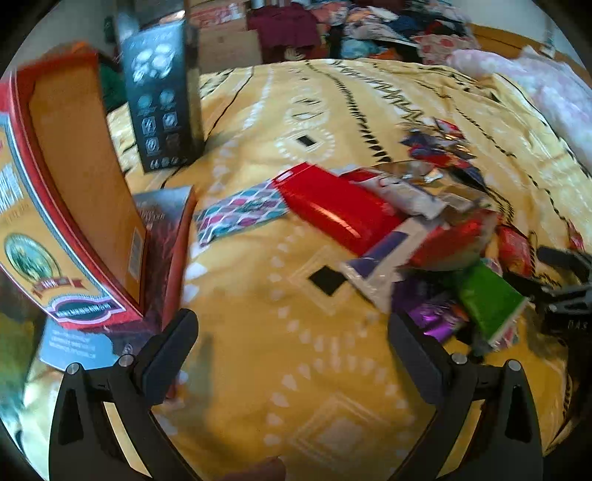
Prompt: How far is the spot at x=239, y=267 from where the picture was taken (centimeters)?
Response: around 14.7 centimeters

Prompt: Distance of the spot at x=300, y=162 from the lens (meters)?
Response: around 0.233 meters

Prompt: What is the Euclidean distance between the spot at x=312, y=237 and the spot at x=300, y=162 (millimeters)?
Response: around 110 millimeters

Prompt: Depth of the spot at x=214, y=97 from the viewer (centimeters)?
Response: around 45.0 centimeters

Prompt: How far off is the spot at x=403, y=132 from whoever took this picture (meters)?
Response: around 0.298 meters

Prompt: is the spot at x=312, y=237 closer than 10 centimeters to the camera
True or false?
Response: false

